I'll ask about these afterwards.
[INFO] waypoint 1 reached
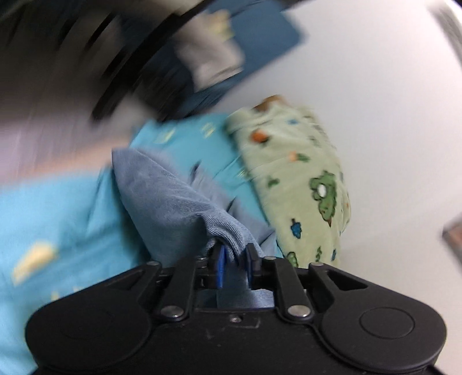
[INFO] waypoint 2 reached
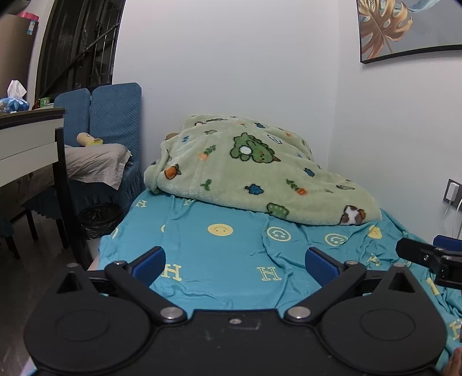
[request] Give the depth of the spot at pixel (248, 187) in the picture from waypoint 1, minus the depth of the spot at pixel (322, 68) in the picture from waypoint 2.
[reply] -22.3 inches
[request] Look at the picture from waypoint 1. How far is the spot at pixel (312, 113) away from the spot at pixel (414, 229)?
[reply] 35.9 inches
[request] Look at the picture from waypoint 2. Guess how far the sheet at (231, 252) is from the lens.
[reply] 18.1 inches
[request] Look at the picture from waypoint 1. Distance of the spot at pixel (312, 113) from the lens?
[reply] 37.0 inches
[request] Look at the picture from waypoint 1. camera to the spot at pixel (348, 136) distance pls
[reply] 40.0 inches
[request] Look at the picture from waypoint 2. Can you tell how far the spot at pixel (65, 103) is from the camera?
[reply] 38.4 inches
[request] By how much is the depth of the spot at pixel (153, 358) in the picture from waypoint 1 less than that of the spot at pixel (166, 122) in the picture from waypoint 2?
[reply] 45.8 inches
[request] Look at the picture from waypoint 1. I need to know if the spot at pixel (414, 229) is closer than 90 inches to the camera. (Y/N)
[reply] Y
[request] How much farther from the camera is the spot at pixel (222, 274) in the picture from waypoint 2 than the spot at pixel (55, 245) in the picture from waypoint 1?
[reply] 9.8 inches
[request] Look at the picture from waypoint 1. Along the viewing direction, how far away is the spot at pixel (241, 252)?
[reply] 5.3 inches
